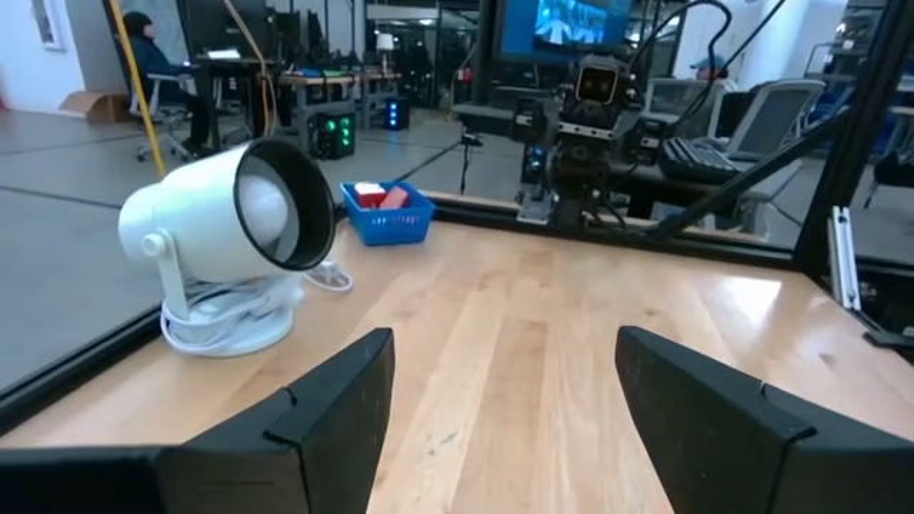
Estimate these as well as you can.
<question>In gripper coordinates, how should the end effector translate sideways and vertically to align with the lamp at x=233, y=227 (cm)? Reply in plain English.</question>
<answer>Aligning the claw with the lamp at x=233, y=227 in the gripper's own frame takes 17.2cm to the left and 3.3cm down.</answer>
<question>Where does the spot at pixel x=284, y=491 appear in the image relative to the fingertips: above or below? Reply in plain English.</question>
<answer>The spot at pixel x=284, y=491 appears below the fingertips in the image.</answer>
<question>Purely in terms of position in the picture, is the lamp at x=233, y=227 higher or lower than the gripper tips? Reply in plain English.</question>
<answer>The lamp at x=233, y=227 is higher in the picture.</answer>
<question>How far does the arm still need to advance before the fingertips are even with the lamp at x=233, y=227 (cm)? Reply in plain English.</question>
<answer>The remaining forward travel before the fingers are even with the lamp at x=233, y=227 is 21.8cm.</answer>
